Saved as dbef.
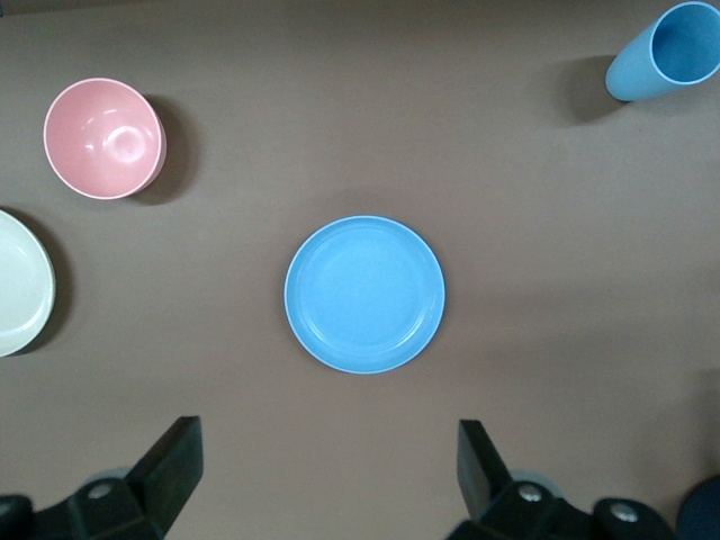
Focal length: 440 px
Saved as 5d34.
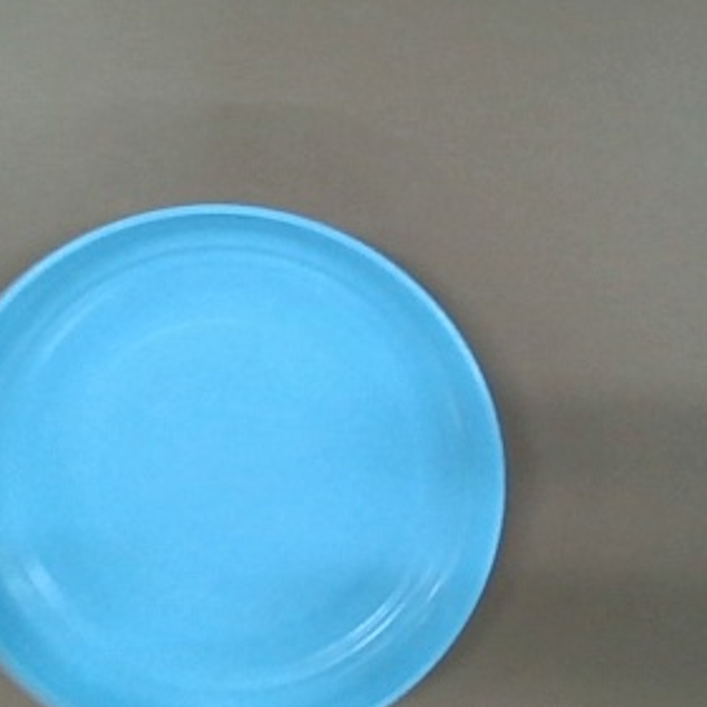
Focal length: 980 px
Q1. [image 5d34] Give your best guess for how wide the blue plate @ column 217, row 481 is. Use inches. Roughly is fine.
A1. 8 inches.

